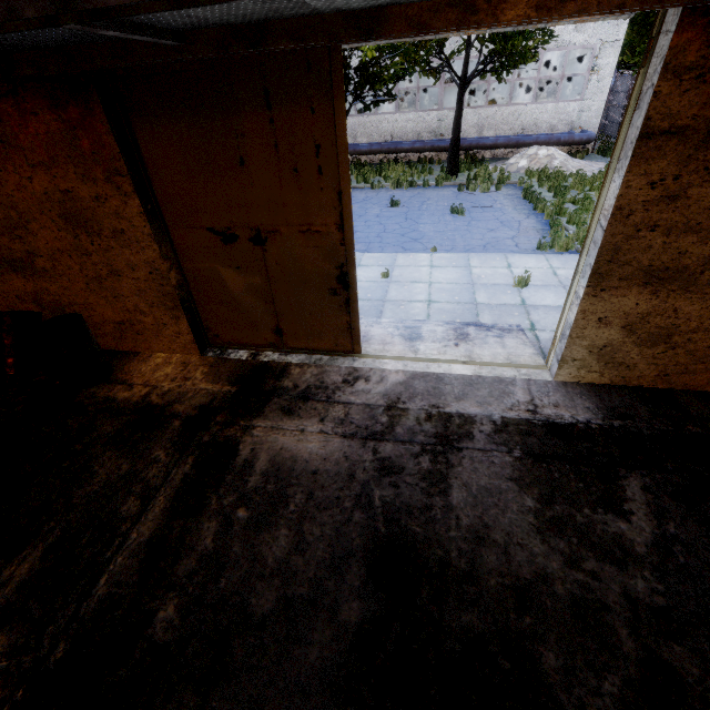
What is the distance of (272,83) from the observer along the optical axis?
3844mm

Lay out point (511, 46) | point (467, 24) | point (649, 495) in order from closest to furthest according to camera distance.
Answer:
point (467, 24) < point (649, 495) < point (511, 46)

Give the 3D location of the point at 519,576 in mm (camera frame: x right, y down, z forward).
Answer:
(1428, 1918, 3076)

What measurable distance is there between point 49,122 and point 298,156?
9.91 feet

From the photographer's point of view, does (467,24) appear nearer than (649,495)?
Yes

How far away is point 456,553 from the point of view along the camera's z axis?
3262 millimetres

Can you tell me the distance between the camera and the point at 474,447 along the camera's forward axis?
13.8ft

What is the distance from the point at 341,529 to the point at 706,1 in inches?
205

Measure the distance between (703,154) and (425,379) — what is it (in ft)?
12.1

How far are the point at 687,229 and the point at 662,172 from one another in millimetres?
690

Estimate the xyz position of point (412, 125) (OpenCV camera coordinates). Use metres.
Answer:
(3.64, -14.61, 22.64)

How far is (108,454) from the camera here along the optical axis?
14.7 feet

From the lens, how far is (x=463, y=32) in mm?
4398

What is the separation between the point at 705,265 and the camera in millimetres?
3822

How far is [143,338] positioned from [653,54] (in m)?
7.34

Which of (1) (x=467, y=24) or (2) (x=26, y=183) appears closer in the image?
(1) (x=467, y=24)

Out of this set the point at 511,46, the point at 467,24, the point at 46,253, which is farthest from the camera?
the point at 511,46

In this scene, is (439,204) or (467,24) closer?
(467,24)

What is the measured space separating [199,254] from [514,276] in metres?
7.13

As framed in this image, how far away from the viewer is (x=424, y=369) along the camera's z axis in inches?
213

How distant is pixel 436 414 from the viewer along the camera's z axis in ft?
15.3

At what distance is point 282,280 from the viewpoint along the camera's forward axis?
5262 millimetres

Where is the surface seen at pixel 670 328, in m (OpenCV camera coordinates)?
(3.82, -0.32, 4.29)
